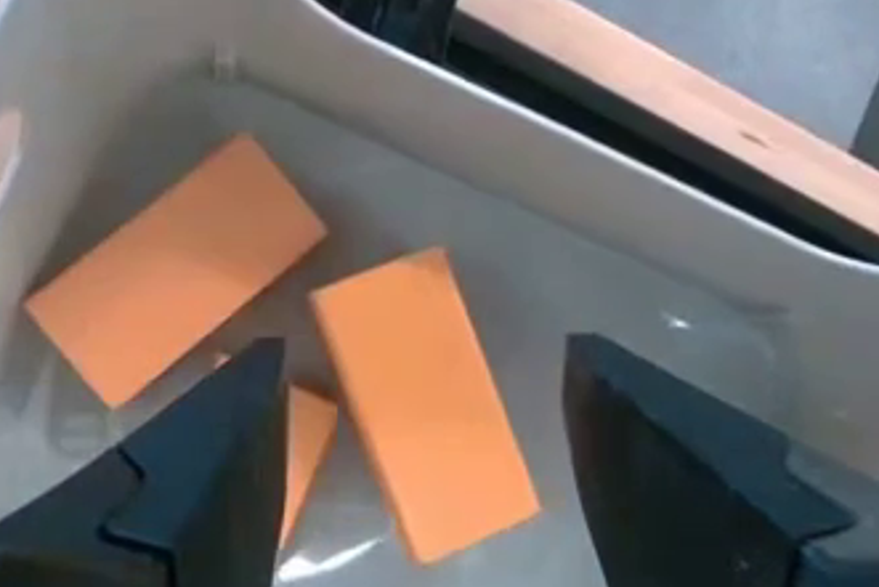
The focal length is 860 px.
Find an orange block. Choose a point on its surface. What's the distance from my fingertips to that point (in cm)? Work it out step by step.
Where the fingertips would meet: at (433, 370), depth ≈ 10.9 cm
Orange block: at (423, 397), depth ≈ 18.2 cm
Forward = object depth - fingertip depth = 18.2 - 10.9 = 7.3 cm
Right of the fingertips ≈ 0.5 cm
Down from the fingertips ≈ 1.8 cm
Total distance = sqrt(forward^2 + right^2 + down^2) = sqrt(7.3^2 + 0.5^2 + 1.8^2) = 7.5 cm
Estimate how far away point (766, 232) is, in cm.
16.7
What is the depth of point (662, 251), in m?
0.207
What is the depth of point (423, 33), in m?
0.192
